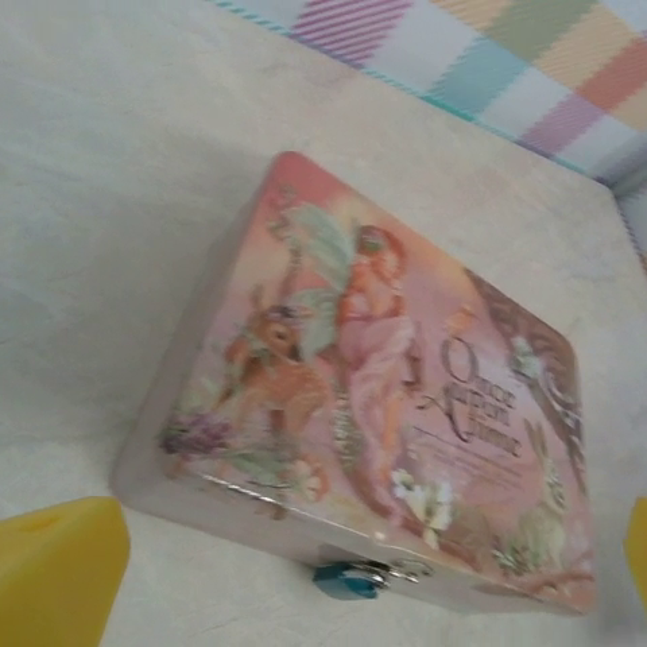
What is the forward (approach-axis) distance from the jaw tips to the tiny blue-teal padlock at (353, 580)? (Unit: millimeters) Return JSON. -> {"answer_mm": 104}
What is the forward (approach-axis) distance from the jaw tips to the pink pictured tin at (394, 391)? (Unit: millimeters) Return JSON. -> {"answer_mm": 146}
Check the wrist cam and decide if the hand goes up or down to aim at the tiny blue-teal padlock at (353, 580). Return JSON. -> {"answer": "down"}
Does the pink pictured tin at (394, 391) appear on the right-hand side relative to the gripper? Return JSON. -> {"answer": true}
